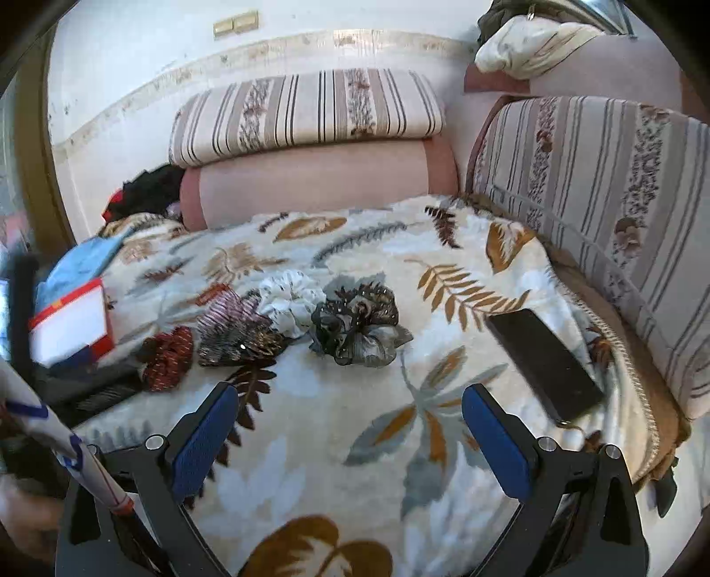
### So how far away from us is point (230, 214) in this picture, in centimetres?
About 66.5 centimetres.

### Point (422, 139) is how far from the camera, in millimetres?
Estimated at 629 millimetres.

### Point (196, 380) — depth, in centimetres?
Estimated at 25.1 centimetres.

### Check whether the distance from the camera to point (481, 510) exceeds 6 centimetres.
Yes

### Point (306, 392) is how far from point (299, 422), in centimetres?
roughly 3.2 centimetres

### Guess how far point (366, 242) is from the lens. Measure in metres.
Its depth is about 0.475 metres.

